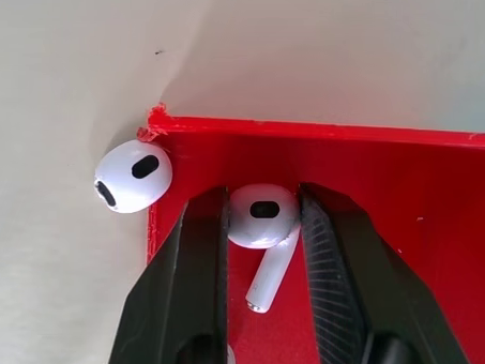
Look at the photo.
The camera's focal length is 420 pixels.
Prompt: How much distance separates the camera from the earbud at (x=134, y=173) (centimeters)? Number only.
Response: 9.7

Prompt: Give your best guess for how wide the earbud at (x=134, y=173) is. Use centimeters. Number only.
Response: 1.8

